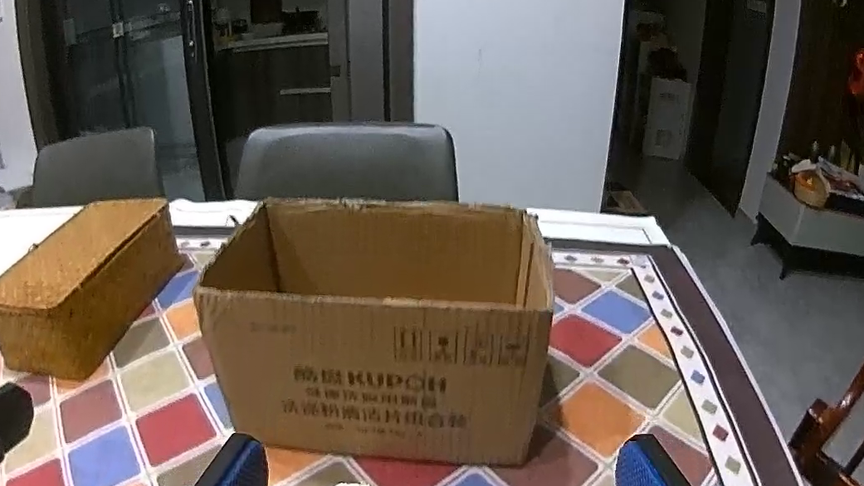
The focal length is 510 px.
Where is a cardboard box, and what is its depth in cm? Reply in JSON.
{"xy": [358, 328], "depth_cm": 30.6}
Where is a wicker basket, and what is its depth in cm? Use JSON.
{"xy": [71, 298], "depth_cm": 41.0}
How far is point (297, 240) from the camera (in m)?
0.44
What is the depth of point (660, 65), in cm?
320.8
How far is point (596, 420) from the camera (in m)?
0.42
